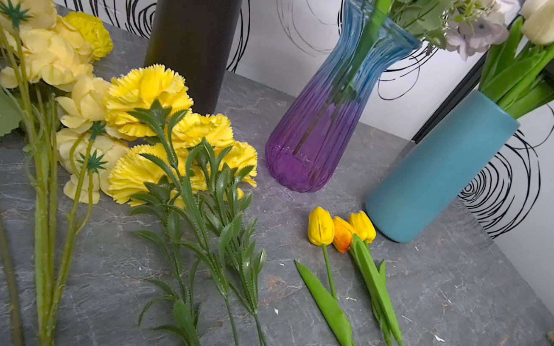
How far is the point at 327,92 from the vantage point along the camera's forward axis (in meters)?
0.353

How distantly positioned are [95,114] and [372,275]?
30.4cm

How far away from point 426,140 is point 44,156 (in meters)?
0.423

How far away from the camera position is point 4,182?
9.61 inches

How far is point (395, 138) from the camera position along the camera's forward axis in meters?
0.805

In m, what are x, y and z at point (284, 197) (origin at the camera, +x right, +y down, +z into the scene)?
(0.012, 0.034, 0.391)

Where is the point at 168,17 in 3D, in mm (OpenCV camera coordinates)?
(-116, -155, 341)

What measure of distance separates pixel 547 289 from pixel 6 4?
0.955 meters

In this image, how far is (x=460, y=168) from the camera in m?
0.357

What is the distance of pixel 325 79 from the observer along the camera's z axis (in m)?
0.352

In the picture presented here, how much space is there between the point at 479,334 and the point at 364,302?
20.9 cm

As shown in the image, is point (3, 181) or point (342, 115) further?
point (342, 115)

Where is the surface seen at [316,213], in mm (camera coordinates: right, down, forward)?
(50, 49, 350)

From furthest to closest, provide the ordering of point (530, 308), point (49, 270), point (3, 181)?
1. point (530, 308)
2. point (3, 181)
3. point (49, 270)

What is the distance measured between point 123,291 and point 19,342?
2.37 inches

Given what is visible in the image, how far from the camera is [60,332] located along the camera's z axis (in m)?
0.187

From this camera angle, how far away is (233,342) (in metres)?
0.226

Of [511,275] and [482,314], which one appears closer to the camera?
[482,314]

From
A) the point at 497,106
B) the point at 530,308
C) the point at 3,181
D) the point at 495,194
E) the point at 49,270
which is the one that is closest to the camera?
the point at 49,270

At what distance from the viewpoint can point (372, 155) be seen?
2.106 feet

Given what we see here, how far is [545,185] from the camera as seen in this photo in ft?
2.018

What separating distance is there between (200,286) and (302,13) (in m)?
0.544

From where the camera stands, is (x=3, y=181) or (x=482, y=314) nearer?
(x=3, y=181)
